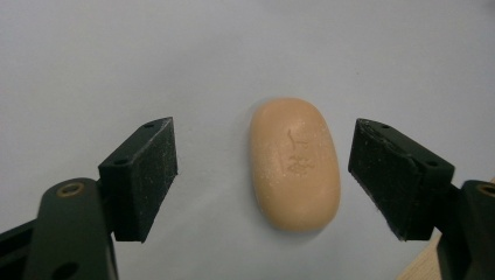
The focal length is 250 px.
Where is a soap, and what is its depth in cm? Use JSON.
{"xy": [294, 163], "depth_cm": 15.8}
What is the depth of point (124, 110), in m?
0.189
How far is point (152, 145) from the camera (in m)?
0.086
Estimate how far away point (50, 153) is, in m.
0.172
